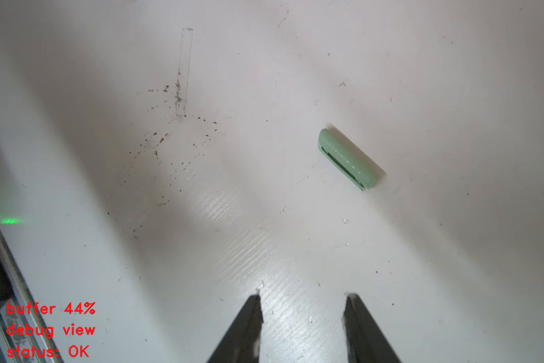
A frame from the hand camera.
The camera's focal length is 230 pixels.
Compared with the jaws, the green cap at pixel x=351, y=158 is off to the right.
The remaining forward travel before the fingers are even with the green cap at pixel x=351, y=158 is 10.9 cm.
